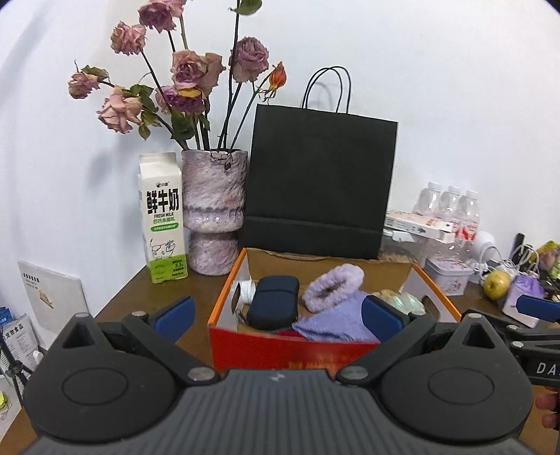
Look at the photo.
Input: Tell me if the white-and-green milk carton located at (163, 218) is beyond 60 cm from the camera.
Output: No.
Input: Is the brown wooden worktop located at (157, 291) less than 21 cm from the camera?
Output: No.
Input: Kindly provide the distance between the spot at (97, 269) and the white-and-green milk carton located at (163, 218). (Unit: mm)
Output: Around 422 mm.
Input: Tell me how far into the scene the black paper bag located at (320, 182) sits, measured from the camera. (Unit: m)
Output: Around 0.433 m.
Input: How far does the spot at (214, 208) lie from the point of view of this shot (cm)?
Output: Around 43.4 cm.
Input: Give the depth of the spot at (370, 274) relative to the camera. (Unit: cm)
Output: Around 45.7 cm.
